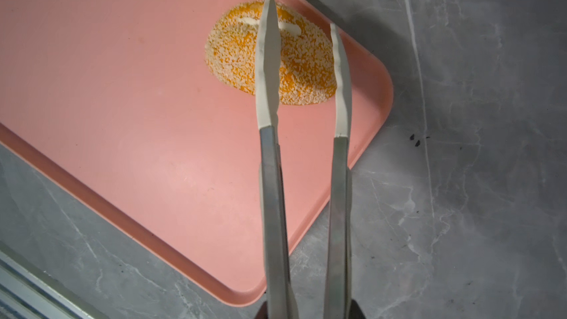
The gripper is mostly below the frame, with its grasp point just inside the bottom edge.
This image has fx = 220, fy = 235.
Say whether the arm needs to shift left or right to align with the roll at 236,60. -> left
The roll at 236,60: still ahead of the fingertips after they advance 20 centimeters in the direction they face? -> no
